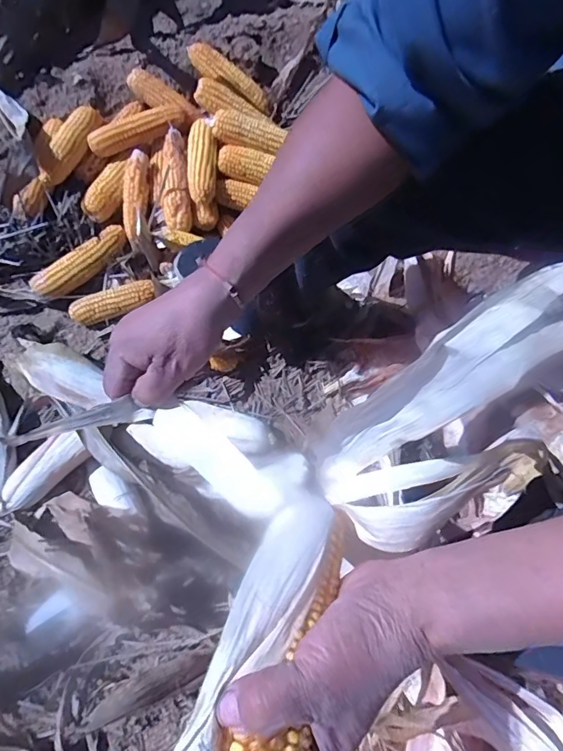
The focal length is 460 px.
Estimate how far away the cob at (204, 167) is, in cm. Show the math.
Edge pixels: (202, 118), (202, 203)
Real size ≈ 14.7 cm
Size in pixels = 203 − 118 = 85 px
Distance = focal length × real size / size in pixels = 460 × 14.7 / 85 = 79.6 cm
